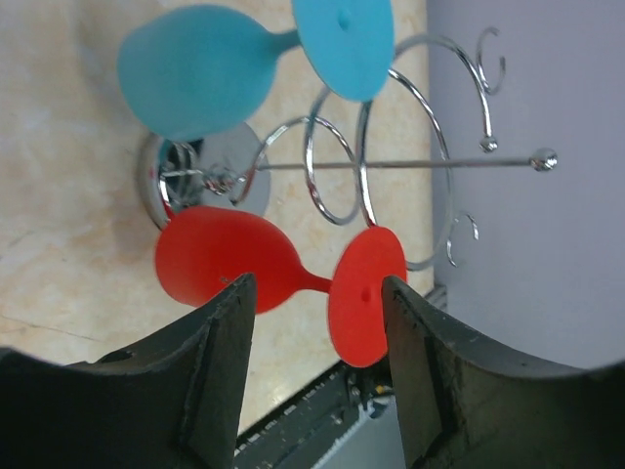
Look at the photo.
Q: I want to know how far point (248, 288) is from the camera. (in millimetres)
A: Approximately 133 mm.
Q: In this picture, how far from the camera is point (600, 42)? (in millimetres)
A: Approximately 634 mm.
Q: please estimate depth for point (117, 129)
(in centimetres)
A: Approximately 32.5 cm.
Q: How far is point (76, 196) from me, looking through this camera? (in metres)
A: Approximately 0.305 m.
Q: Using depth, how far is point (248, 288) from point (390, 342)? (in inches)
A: Approximately 2.1 in.
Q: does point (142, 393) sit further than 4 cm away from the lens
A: Yes.
